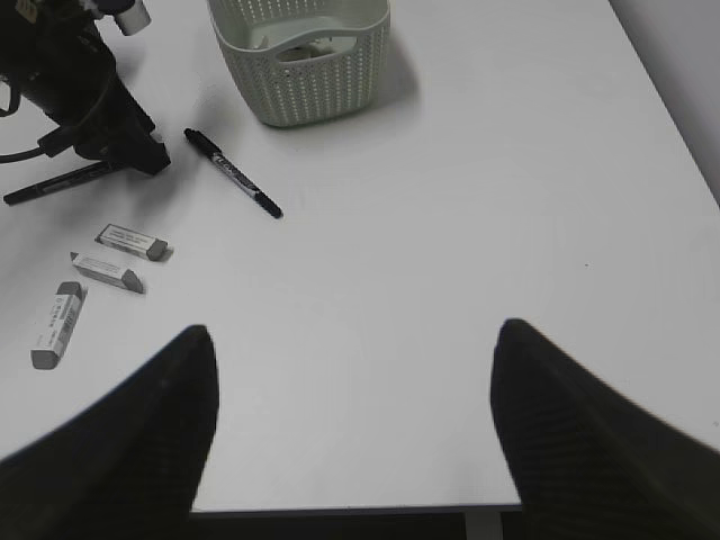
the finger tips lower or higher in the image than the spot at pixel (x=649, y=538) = higher
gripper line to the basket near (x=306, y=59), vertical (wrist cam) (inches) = up 1
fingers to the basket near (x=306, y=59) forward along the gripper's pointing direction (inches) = 16
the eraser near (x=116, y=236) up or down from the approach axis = down
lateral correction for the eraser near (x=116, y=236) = left
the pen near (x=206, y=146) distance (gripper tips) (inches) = 16
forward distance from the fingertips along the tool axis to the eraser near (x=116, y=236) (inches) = 12
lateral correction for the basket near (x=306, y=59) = left
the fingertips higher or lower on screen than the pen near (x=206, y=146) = lower
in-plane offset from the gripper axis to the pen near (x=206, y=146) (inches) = left 5, down 2
